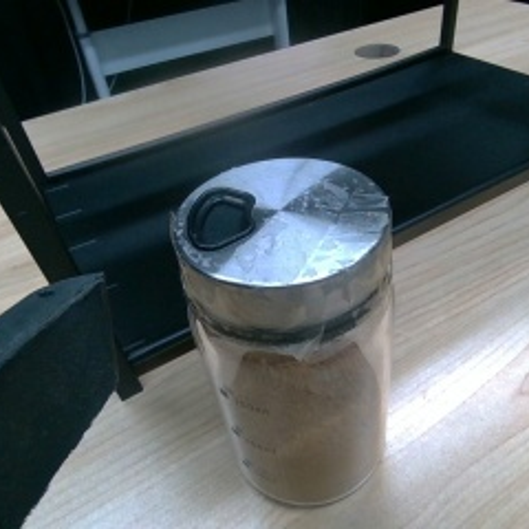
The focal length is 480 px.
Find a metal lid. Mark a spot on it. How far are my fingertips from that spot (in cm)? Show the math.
Where the fingertips would meet: pixel (335, 297), depth ≈ 11.4 cm
Metal lid: pixel (281, 228), depth ≈ 10.9 cm
Ahead = object depth - fingertip depth = 10.9 - 11.4 = -0.5 cm
Right of the fingertips ≈ -1.3 cm
Down from the fingertips ≈ -1.6 cm
Total distance = √(ahead² + right² + down²) = √((-0.5)² + (-1.3)² + (-1.6)²) = 2.1 cm
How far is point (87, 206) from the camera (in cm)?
29.8
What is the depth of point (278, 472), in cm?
14.9
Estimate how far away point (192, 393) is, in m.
0.208
